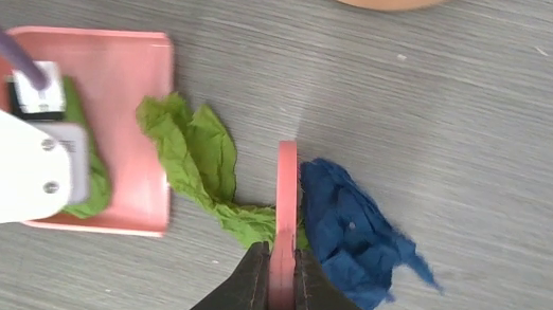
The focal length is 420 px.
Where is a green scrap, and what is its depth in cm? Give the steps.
Location: (195, 146)
Opposite edges: (174, 190), (236, 153)
Size in the image = √((236 − 174)² + (190 − 153)²) = 72 px
Actual size ≈ 5.2 cm
Distance from the camera = focal length × actual size ÷ size in the image = 420 × 5.2 ÷ 72 = 30.3 cm
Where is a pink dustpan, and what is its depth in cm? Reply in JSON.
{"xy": [117, 68], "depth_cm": 30.3}
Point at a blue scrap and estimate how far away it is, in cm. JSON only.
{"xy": [355, 242], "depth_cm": 29.4}
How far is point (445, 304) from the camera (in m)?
0.313
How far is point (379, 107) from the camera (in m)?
0.296
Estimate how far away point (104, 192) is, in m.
0.308
